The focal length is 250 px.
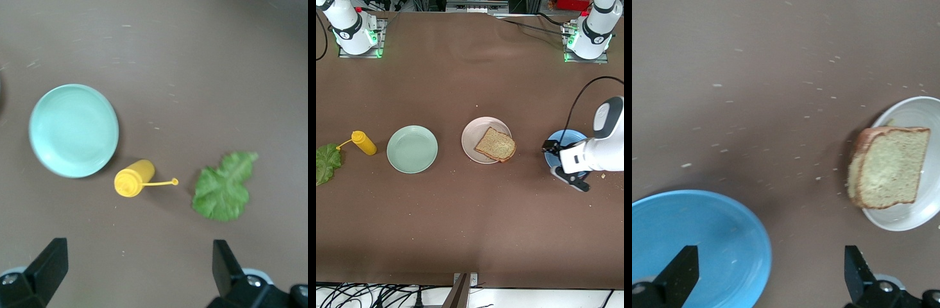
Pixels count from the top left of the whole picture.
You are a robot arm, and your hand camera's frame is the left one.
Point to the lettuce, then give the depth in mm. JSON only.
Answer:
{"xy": [224, 188], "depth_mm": 500}

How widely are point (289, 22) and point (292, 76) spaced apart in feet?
0.33

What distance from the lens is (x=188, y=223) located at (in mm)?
537

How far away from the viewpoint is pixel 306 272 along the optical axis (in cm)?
50.4

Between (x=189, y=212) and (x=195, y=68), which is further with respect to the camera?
(x=189, y=212)

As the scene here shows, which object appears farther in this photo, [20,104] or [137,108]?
[20,104]

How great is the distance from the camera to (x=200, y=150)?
0.52 meters

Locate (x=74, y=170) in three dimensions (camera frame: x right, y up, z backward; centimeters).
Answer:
(-17.3, -3.7, -54.8)

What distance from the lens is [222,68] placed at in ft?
1.61

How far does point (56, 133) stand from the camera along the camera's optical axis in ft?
1.84

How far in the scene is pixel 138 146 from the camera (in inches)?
21.20

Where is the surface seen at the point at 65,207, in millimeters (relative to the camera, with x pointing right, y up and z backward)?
(-208, -126, -584)

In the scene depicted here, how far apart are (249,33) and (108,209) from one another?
1.540ft

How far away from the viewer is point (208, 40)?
0.49 meters

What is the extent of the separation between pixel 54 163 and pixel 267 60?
49.4 cm

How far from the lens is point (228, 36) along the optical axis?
48.4 centimetres

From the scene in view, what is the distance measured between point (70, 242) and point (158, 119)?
359 millimetres

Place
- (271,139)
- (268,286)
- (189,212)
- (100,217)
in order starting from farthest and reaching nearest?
(100,217)
(189,212)
(271,139)
(268,286)
